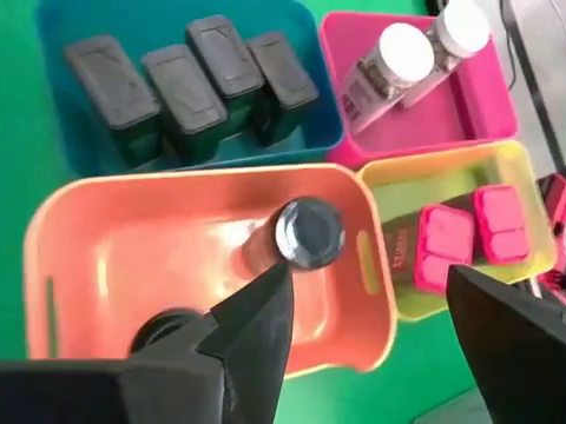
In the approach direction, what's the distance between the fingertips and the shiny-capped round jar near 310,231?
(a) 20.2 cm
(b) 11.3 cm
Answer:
b
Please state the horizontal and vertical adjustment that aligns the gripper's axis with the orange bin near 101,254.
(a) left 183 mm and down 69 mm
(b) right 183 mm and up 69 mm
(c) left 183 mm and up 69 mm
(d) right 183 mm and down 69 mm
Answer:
a
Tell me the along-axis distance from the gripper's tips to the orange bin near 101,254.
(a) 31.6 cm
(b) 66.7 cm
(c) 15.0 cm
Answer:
c
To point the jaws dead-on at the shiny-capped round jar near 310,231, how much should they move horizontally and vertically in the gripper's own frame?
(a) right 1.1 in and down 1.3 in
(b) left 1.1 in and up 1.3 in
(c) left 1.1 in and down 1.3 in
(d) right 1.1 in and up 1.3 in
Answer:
c
